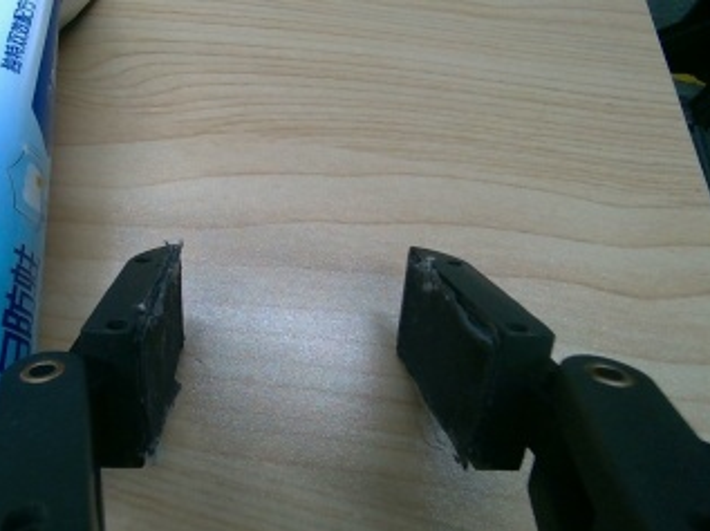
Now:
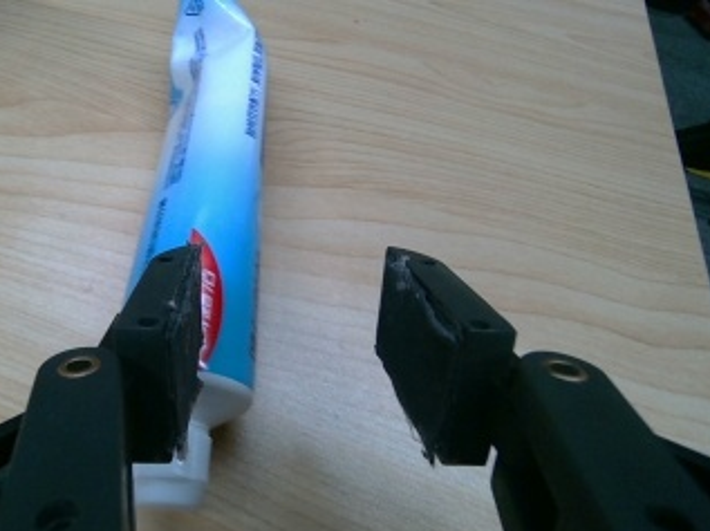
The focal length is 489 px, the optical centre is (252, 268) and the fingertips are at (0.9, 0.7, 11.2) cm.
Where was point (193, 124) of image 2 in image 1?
out of view
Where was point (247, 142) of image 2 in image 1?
[7, 80]
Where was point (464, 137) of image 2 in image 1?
[375, 47]
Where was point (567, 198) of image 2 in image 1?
[515, 109]
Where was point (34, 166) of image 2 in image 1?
out of view
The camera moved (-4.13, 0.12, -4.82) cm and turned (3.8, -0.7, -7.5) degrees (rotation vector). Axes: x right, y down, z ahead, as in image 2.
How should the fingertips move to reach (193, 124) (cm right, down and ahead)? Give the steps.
Match in image 1: out of view, so can't triangulate
Estimated depth: about 15.2 cm
Right of the camera = (x - centre x) * depth / focal length = (193 - 252) * 15.2 / 489 = -1.8 cm
Down from the camera = (y - centre y) * depth / focal length = (124 - 268) * 15.2 / 489 = -4.5 cm
Offset = (right, down, depth) - fingertips = (-1.8, -4.5, 15.2) - (0.9, 0.7, 11.2) = (-2.7, -5.2, 4.0) cm
Is that point where the fingertips would close? no
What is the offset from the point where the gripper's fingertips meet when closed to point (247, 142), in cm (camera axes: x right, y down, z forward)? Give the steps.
Match in image 1: (7, 80)
Lens distortion: small
Corrected for the turn = (7, 80) rotated by (-3.8, 0.7, 7.5) degrees = (44, 88)
Parallax in x = 44 - 247 = -203 px
Pixels from centre = 44 - 252 = -208 px
Depth = (focal length * move right - pixels from centre * move ahead) / parallax = (489 * (-4.13) - (-208) * (-4.82)) / (-203) = (-2019.57 - 1002.56) / (-203) = -3022.13 / (-203) = 14.9 cm
Right of the camera = (x - centre x) * depth / focal length = (247 - 252) * 14.9 / 489 = -0.2 cm
Down from the camera = (y - centre y) * depth / focal length = (142 - 268) * 14.9 / 489 = -3.8 cm
Offset = (right, down, depth) - fingertips = (-0.2, -3.8, 14.9) - (0.9, 0.7, 11.2) = (-1.1, -4.5, 3.7) cm
Is that point where the fingertips would close? no
